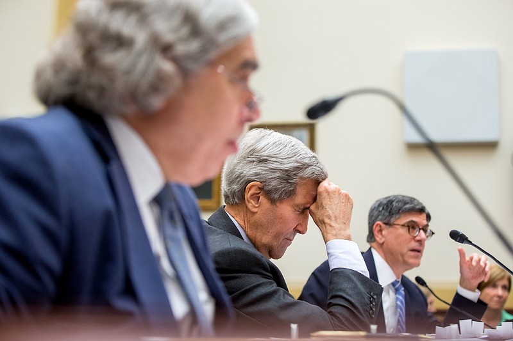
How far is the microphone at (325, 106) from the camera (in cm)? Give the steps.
Opposite edges: (307, 117), (343, 96)
Real span across the line of sight ≈ 12.7 cm
Span in the image = sqrt((343 - 307)^2 + (117 - 96)^2) = 42 px
Focal length ≈ 630 px
Distance from the camera = focal length * real span / span in the image = 630 * 12.7 / 42 = 190.5 cm
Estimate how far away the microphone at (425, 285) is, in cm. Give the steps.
Opposite edges: (415, 276), (491, 329)
Real span across the line of sight ≈ 45.4 cm
Span in the image = sqrt((491 - 415)^2 + (329 - 276)^2) = 93 px
Distance from the camera = focal length * real span / span in the image = 630 * 45.4 / 93 = 307.5 cm
